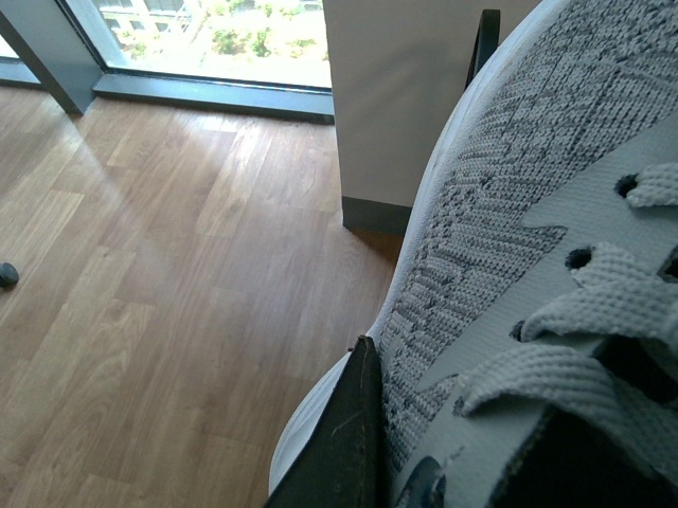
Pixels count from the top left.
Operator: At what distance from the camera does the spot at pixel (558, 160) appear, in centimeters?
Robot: 7.8 centimeters.
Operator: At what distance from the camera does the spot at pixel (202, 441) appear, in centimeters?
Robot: 72.4 centimeters.
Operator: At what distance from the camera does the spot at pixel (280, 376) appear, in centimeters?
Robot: 76.9 centimeters.
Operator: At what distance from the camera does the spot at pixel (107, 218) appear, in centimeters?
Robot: 100.6 centimeters.
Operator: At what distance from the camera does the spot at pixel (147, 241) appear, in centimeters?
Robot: 95.9 centimeters.
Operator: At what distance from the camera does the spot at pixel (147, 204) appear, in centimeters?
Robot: 101.7 centimeters.
